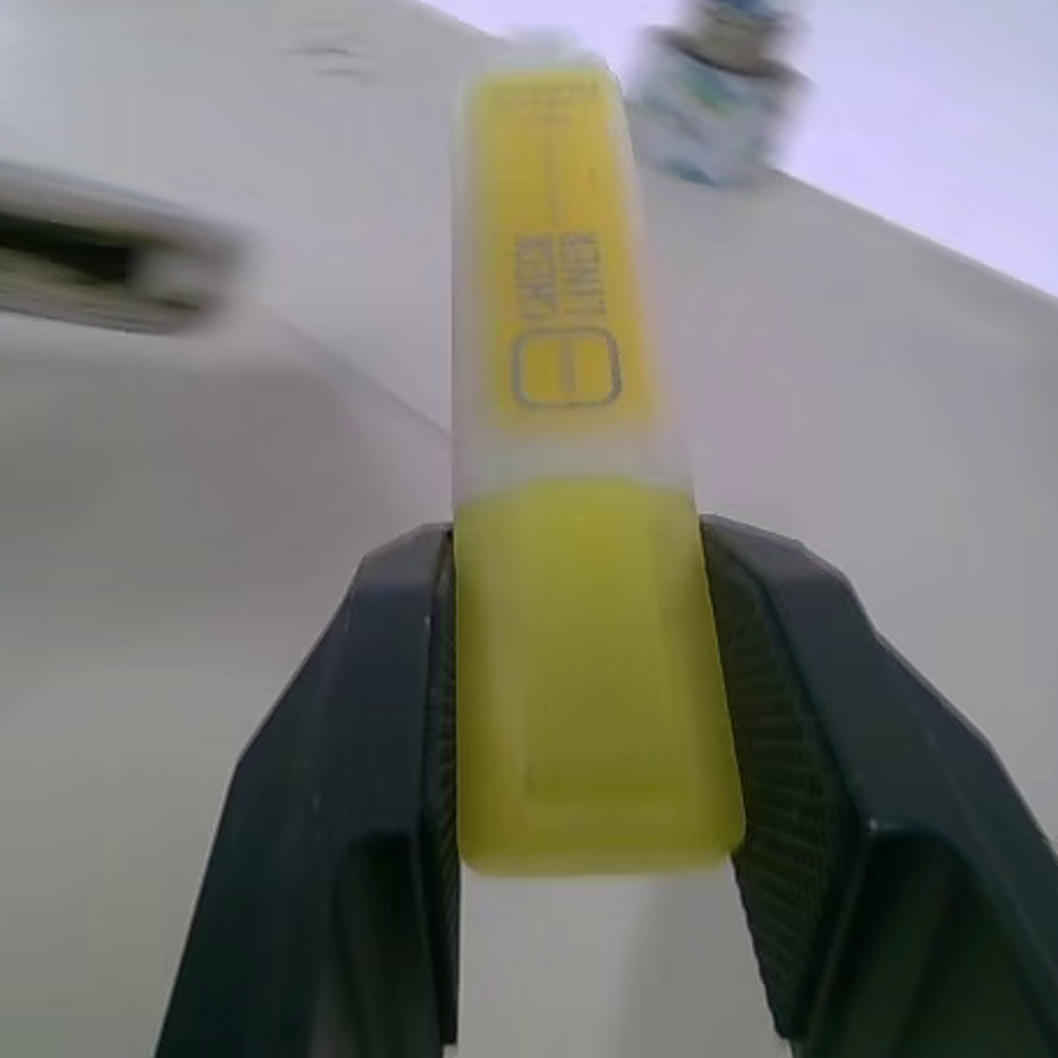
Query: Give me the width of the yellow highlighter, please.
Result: Around 23 mm
